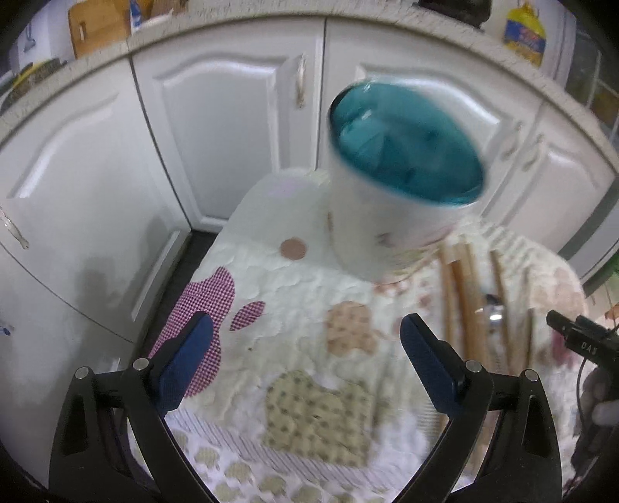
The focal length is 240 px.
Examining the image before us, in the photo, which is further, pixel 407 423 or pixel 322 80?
pixel 322 80

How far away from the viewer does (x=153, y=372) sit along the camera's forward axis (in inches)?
2.44

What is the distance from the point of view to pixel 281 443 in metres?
0.13

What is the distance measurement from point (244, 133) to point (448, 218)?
0.47m

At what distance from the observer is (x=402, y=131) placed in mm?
180

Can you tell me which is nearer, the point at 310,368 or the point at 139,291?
the point at 310,368

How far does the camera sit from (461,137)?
5.78 inches

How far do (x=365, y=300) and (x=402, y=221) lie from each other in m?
0.09

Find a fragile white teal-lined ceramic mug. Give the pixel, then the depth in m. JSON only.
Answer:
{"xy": [391, 192], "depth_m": 0.117}

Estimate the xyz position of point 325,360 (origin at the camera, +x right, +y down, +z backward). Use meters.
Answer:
(0.015, 0.082, -0.169)

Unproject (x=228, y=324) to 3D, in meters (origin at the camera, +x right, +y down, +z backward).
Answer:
(-0.064, 0.059, -0.183)

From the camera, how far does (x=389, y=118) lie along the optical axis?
0.576 ft

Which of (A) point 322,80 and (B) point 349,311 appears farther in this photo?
(A) point 322,80

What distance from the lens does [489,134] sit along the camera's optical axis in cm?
32.6

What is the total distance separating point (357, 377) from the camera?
160 mm

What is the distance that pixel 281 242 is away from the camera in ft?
0.77

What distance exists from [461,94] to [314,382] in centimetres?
48.6

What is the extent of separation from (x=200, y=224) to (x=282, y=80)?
1.928ft
